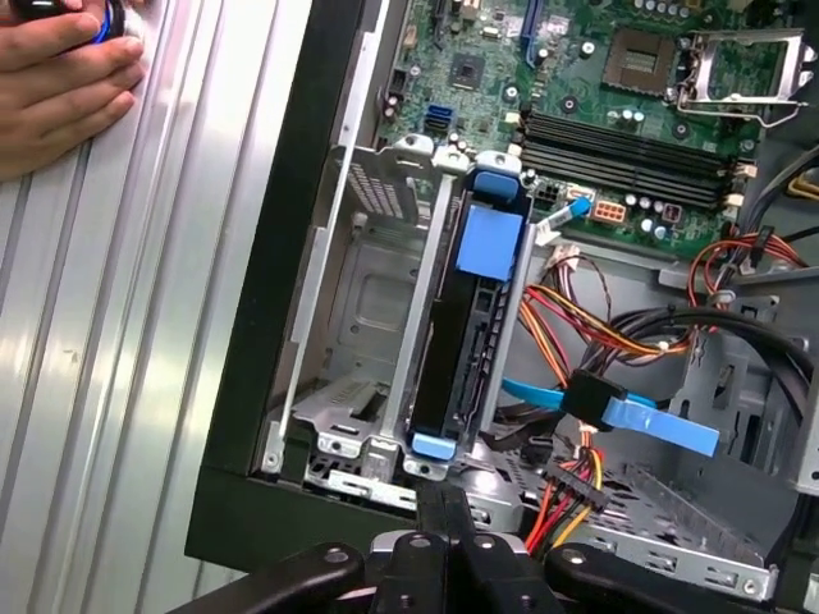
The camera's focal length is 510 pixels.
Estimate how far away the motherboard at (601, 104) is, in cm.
34.3
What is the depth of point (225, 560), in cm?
18.9
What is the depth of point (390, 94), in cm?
33.8
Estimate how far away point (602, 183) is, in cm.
33.4
